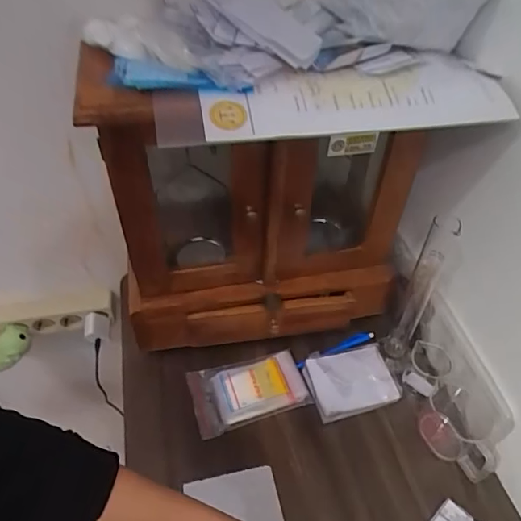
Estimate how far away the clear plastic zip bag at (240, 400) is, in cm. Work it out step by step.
Edges: (193, 411), (304, 382)
Real size ≈ 16.2 cm
Size in the image = sqrt((304 - 193)^2 + (411 - 382)^2) = 115 px
Focal length ≈ 450 px
Distance = focal length * real size / size in the image = 450 * 16.2 / 115 = 63.4 cm
